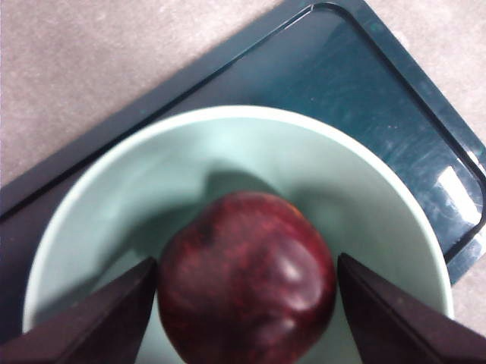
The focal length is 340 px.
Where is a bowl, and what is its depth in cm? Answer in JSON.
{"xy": [147, 187], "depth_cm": 12.6}
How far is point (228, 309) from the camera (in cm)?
9.2
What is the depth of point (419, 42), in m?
0.20
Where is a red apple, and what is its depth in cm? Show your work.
Pixel: (247, 276)
Edges: (159, 277), (335, 277)
Apparent span = 335 - 159 = 176 px
Actual span ≈ 5.3 cm
Distance = focal length · actual span / apparent span = 340 · 5.3 / 176 = 10.2 cm
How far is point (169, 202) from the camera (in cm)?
14.1
